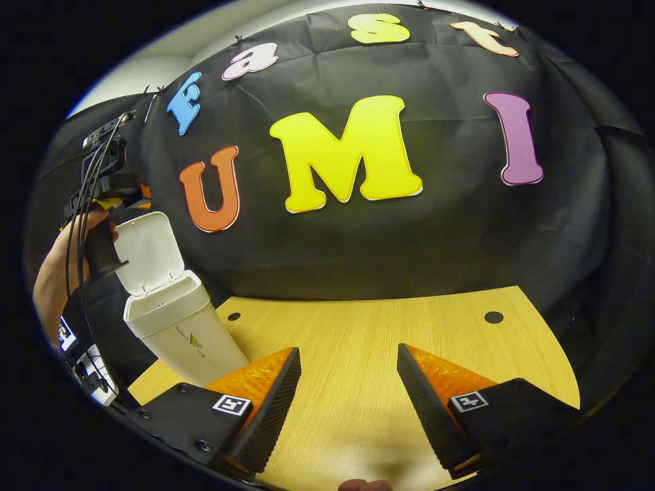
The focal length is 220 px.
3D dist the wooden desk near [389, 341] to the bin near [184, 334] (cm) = 48.5
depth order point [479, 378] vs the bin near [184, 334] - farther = bin near [184, 334]
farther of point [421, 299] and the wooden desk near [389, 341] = point [421, 299]
